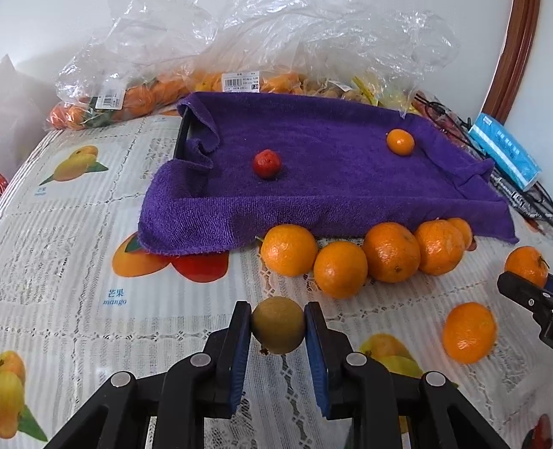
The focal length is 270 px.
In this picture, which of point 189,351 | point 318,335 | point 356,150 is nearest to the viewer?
point 318,335

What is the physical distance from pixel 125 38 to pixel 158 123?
12.1 centimetres

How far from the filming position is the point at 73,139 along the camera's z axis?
0.855 ft

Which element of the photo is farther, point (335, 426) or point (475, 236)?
point (475, 236)

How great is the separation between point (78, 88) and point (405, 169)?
412mm

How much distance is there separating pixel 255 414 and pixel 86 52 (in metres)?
0.376

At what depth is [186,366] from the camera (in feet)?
0.221

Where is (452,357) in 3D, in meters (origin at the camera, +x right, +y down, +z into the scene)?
(0.115, 0.084, 0.128)

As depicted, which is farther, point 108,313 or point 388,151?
point 388,151

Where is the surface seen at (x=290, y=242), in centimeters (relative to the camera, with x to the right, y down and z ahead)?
(0.8, 1.0, 15.2)

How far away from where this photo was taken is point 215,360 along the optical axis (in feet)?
0.238

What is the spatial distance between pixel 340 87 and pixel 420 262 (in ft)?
1.005

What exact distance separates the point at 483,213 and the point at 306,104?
0.243m

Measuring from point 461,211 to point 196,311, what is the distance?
0.744 ft

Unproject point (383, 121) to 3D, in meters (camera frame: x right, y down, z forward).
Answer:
(0.152, -0.150, 0.338)

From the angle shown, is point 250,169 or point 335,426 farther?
point 250,169

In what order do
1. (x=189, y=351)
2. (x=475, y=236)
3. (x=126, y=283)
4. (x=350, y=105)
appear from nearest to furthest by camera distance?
(x=189, y=351) < (x=126, y=283) < (x=475, y=236) < (x=350, y=105)

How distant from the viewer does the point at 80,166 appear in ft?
0.724

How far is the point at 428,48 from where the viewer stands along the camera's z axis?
251 millimetres

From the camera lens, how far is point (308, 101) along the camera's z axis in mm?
312

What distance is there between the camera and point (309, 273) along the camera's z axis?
0.169 m

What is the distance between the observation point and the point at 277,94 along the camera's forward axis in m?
0.301

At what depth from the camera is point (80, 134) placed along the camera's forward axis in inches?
10.64
